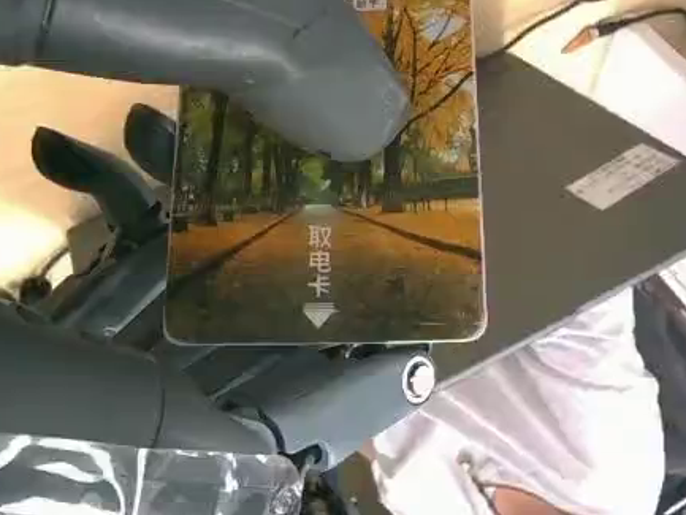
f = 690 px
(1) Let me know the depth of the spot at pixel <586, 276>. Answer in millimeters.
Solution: Somewhere near 340 mm.
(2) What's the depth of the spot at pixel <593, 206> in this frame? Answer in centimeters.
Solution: 38.1 cm, roughly.
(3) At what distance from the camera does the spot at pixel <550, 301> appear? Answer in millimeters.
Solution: Around 331 mm.
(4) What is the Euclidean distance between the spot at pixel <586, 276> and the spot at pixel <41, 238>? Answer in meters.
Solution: Estimated: 0.349 m.
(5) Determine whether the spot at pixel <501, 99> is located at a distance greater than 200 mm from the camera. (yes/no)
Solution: yes
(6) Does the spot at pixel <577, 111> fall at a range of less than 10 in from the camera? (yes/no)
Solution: no
